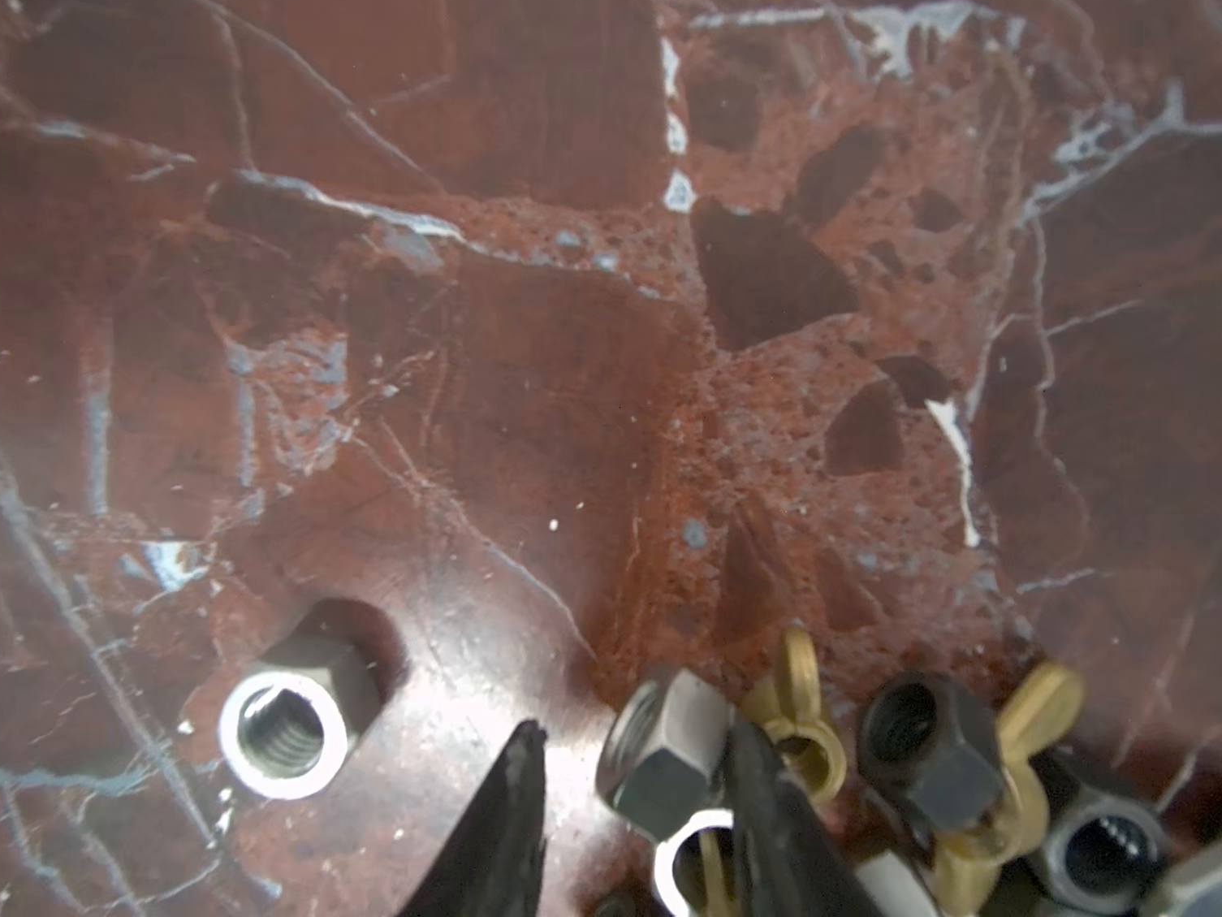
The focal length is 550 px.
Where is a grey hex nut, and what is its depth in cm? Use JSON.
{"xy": [665, 757], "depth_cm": 8.7}
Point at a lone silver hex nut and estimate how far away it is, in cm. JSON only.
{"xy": [285, 736], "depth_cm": 10.7}
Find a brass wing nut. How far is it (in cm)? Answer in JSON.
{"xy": [795, 731], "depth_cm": 9.7}
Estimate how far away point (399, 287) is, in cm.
10.3
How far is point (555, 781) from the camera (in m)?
0.111
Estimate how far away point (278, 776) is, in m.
0.101
